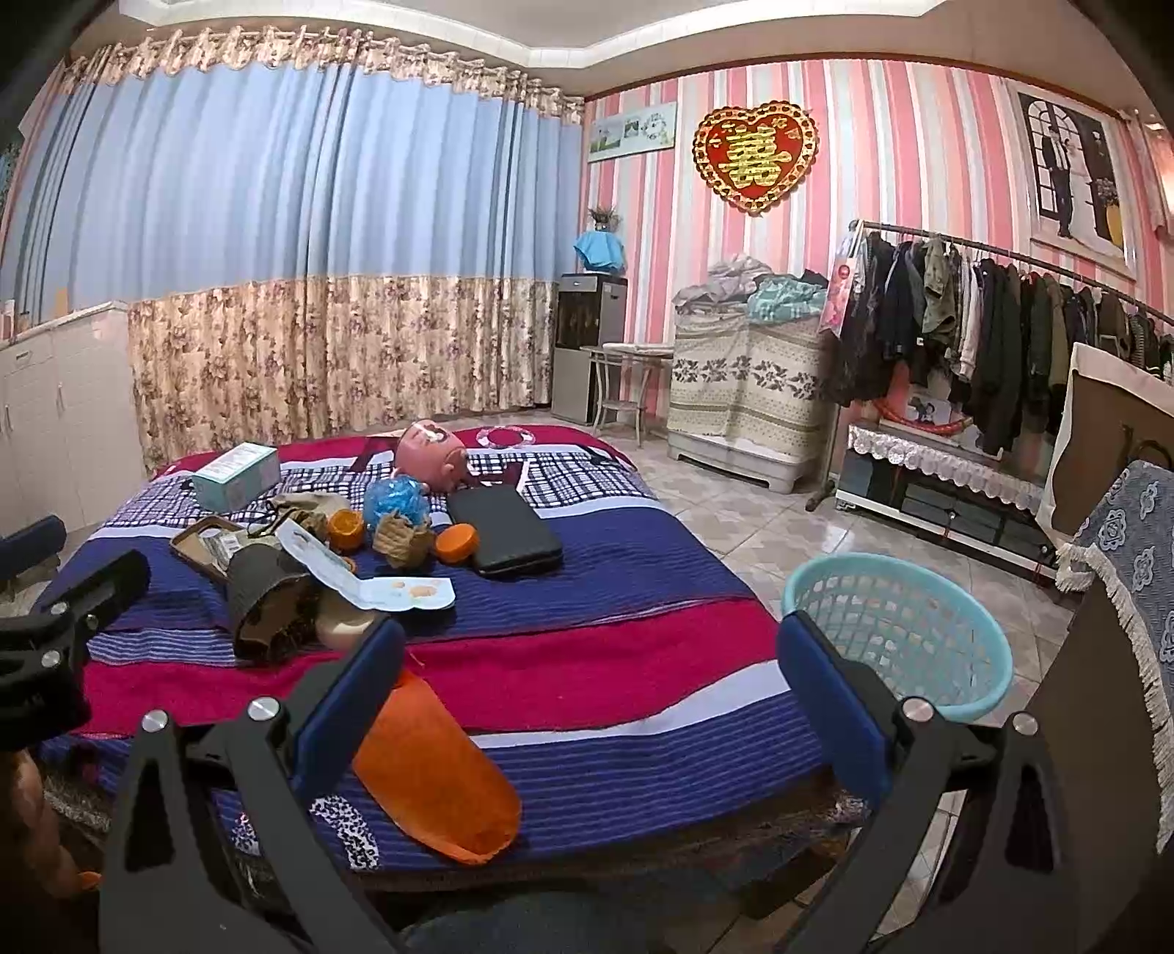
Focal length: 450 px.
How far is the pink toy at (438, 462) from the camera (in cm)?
54.0
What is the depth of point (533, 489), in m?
0.546
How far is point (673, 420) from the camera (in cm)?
235.7
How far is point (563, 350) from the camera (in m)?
3.032
